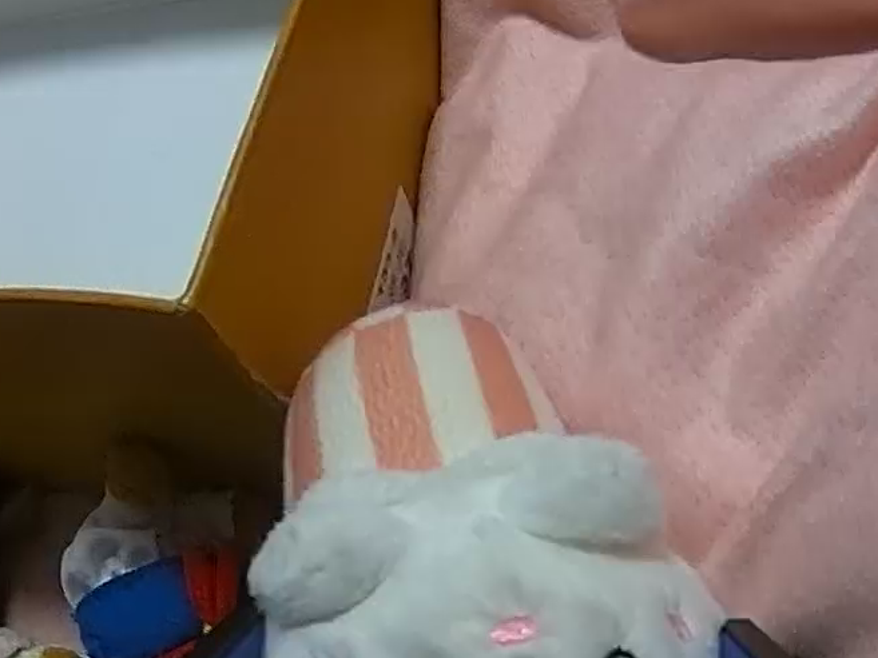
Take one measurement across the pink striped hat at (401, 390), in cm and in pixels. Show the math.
Real size: about 4.0 cm
Edges: (286, 424), (519, 357)
Size in the image = sqrt((519 - 286)^2 + (424 - 357)^2) = 242 px
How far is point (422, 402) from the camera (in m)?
0.146
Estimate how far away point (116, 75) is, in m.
0.369
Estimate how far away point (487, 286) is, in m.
0.225
